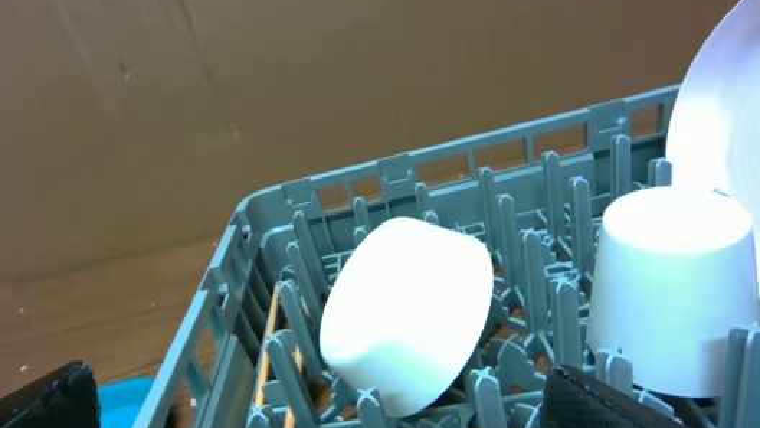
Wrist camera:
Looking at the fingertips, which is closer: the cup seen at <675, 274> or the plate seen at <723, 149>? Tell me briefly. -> Should be the cup.
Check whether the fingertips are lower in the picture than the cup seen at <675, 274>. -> Yes.
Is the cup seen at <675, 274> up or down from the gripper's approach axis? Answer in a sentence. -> Shift down.
